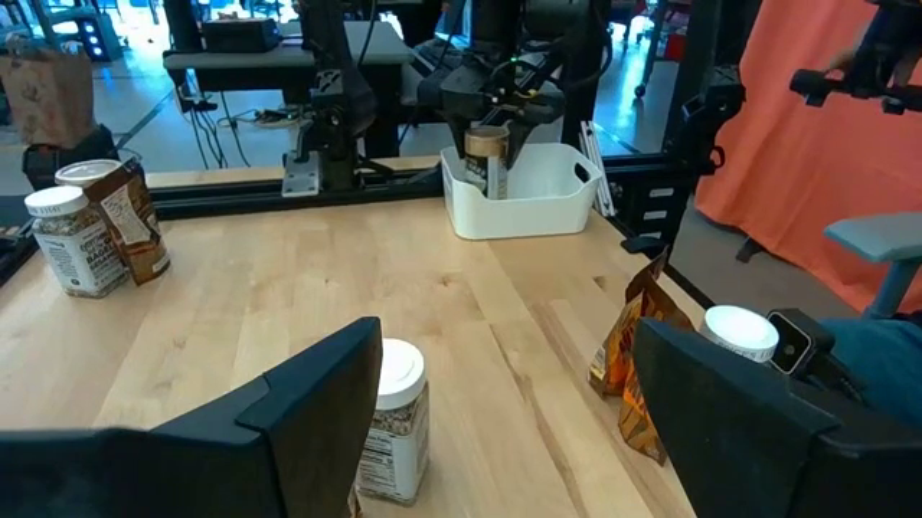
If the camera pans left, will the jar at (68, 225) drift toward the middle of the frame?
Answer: yes
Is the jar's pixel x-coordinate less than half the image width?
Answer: yes
